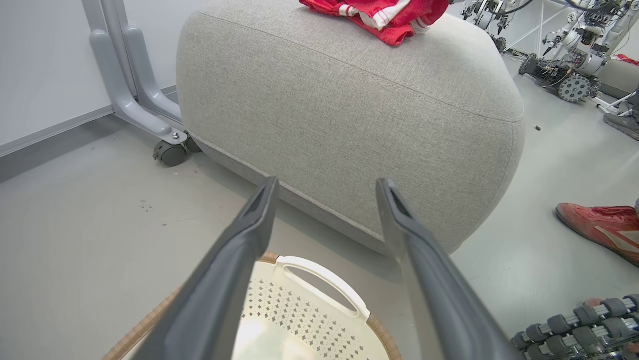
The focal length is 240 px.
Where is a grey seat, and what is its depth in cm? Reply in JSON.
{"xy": [331, 110], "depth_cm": 30.5}
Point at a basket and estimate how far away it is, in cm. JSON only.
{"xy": [298, 326], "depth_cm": 32.1}
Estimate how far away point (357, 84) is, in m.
0.29
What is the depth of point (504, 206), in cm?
68.4
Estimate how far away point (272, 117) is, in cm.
34.6
